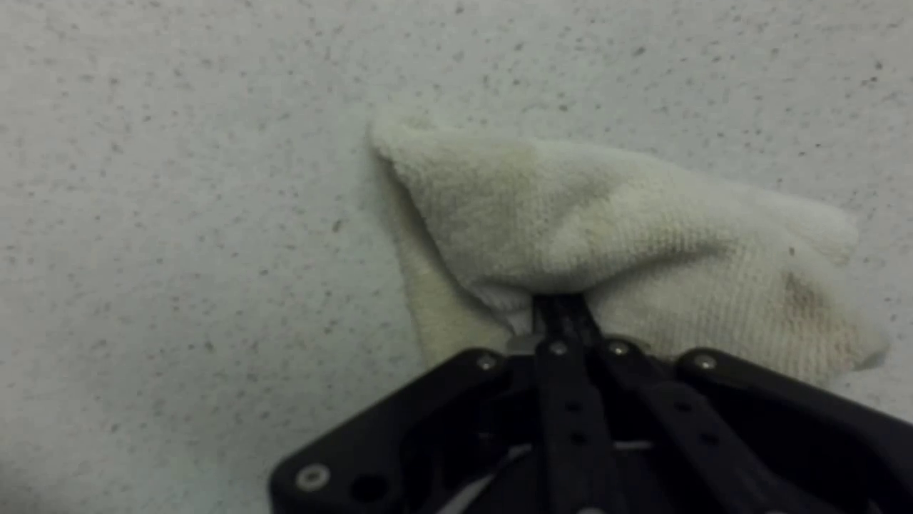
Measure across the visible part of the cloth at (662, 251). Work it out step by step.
Real span ≈ 13.7 cm
Edge pixels: (392, 238), (849, 260)
Span in the image = √((849 - 392)² + (260 - 238)²) = 458 px
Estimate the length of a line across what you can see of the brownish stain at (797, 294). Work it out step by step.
Real span ≈ 1.2 cm
Edge pixels: (784, 285), (819, 308)
Span in the image = √((819 - 784)² + (308 - 285)²) = 42 px
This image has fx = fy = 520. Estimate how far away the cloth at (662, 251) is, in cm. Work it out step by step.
Distance = focal length × real span / span in the image = 520 × 13.7 / 458 = 15.6 cm
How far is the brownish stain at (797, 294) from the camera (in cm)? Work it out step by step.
Distance = focal length × real span / span in the image = 520 × 1.2 / 42 = 14.9 cm
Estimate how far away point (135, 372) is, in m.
0.180
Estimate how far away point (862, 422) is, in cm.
9.9
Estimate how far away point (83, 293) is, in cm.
17.3
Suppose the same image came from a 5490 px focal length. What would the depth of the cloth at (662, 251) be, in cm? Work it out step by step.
Distance = focal length × real span / span in the image = 5490 × 13.7 / 458 = 164.2 cm
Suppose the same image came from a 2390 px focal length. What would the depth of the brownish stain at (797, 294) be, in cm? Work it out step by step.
Distance = focal length × real span / span in the image = 2390 × 1.2 / 42 = 68.3 cm
